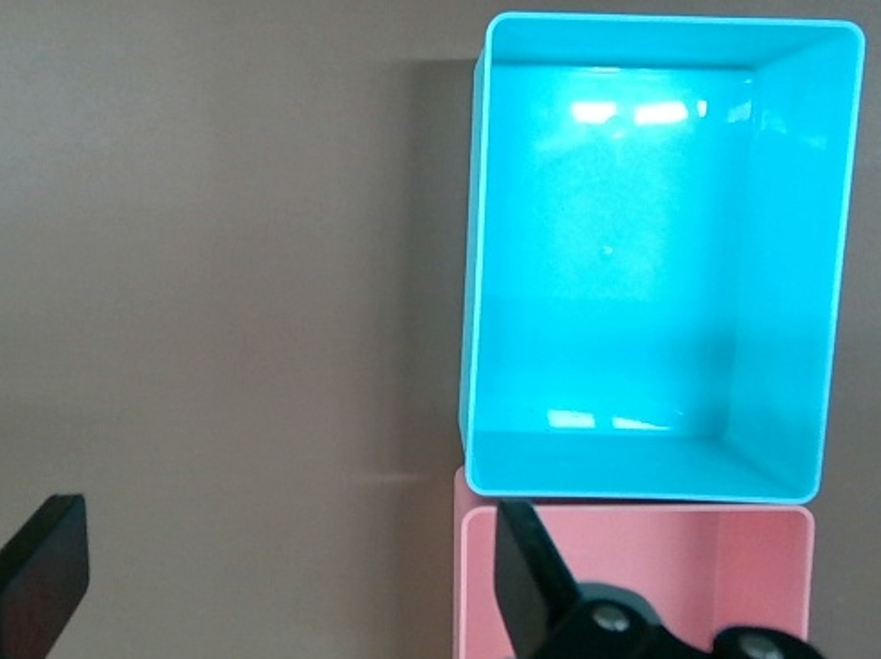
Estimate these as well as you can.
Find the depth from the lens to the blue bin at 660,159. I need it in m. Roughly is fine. Approx. 0.55 meters
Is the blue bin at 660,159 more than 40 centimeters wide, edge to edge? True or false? False
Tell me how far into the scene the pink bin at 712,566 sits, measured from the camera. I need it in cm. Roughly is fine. Approx. 58 centimeters
